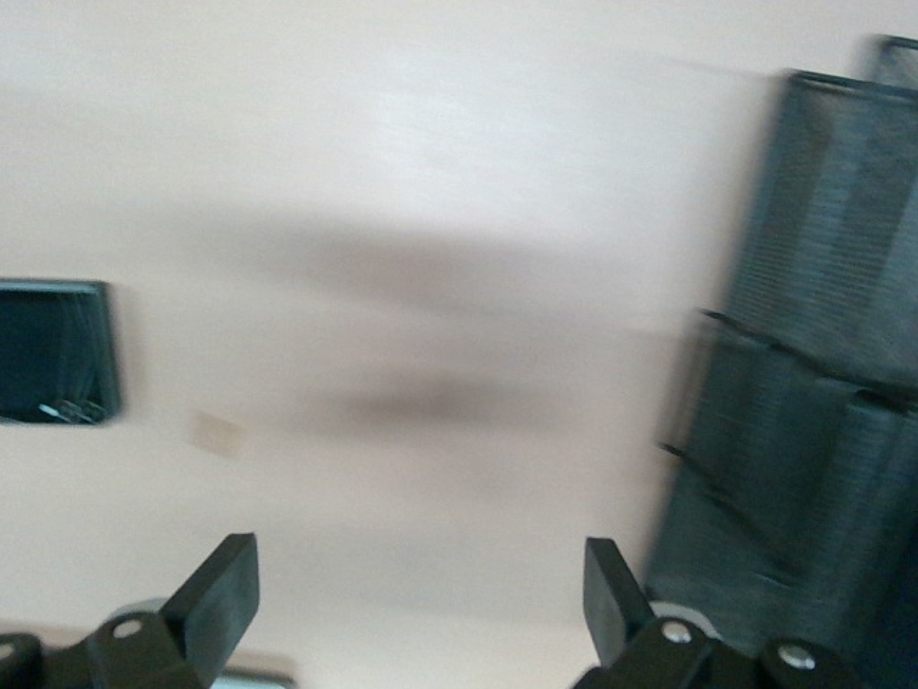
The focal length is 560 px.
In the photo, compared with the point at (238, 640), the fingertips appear higher.
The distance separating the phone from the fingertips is 276 mm.
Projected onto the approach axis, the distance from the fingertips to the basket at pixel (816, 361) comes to 66 mm.
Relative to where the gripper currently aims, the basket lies 157 mm to the right and 46 mm up.
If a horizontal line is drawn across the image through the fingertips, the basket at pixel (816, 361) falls above it.
